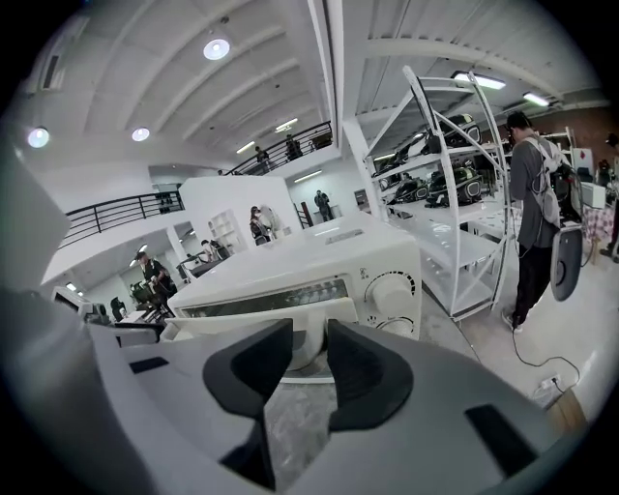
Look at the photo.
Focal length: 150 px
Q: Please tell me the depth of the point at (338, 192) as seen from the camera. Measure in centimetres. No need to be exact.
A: 516
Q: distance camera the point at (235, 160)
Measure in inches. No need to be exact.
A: 215
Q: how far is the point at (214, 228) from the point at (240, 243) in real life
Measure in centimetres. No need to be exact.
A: 100
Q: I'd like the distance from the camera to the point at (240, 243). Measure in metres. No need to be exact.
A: 4.09
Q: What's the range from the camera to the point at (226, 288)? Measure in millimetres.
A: 168
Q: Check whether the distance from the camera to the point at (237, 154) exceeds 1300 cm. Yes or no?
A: no
